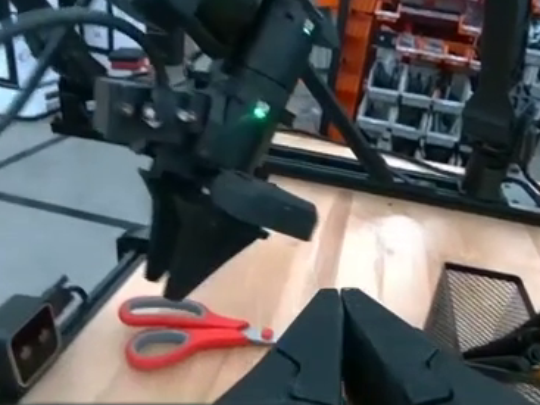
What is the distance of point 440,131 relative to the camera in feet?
6.907

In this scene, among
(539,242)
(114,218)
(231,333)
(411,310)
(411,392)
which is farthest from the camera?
(114,218)

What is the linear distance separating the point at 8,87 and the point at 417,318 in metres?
3.014

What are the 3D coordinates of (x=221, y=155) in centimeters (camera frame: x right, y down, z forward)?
(-2.8, -2.7, 28.2)

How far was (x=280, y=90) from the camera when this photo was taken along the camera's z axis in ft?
0.975

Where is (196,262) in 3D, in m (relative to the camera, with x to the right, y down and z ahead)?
(-0.046, 0.038, 0.303)

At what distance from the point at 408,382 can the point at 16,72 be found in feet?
10.384

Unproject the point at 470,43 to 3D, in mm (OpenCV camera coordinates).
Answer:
(839, -665, 1986)

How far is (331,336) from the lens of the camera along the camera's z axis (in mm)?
77

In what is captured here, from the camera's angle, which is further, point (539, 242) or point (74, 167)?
point (74, 167)

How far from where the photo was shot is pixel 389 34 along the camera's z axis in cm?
210.4

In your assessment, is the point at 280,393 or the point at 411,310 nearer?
the point at 280,393

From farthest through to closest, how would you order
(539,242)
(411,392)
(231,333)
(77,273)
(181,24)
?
(77,273), (539,242), (231,333), (181,24), (411,392)

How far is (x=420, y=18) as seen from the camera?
2023mm

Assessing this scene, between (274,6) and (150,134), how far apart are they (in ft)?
0.341

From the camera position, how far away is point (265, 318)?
402mm

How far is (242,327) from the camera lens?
15.04 inches

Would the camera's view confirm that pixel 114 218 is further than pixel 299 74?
Yes

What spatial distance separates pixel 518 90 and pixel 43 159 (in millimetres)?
2444

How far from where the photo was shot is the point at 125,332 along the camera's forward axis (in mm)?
372

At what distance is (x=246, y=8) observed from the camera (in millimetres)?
268

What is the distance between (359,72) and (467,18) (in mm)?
508

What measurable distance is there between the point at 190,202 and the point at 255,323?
15.3 cm
